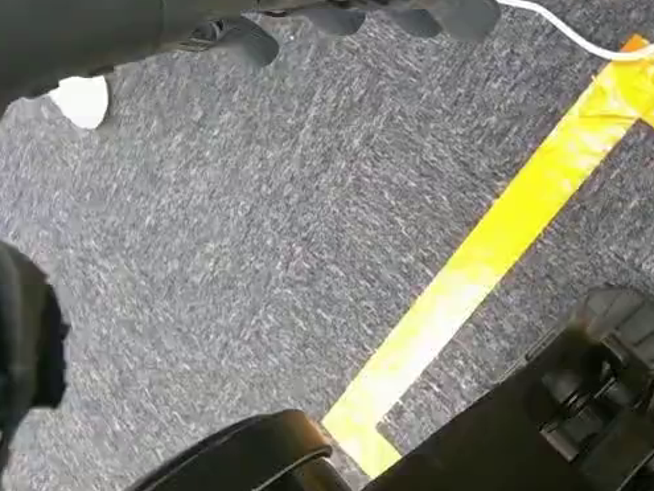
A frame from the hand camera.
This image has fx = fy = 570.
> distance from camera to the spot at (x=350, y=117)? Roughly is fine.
70 cm.
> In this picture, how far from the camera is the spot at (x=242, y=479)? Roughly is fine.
15 cm.
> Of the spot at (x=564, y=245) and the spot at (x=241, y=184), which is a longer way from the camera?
The spot at (x=241, y=184).
